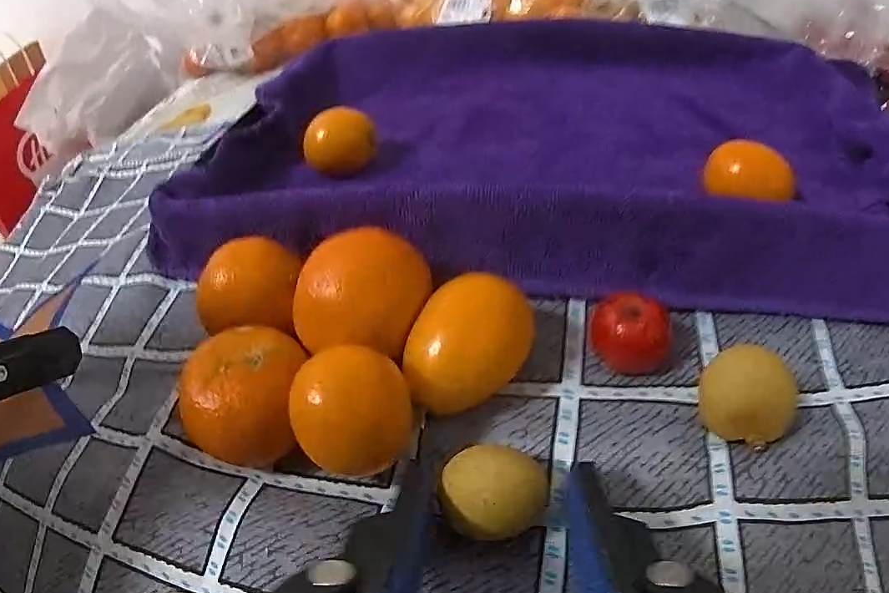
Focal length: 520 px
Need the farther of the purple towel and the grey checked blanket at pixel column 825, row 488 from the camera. purple towel
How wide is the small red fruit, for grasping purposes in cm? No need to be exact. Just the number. 2
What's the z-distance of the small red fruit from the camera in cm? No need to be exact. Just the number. 14
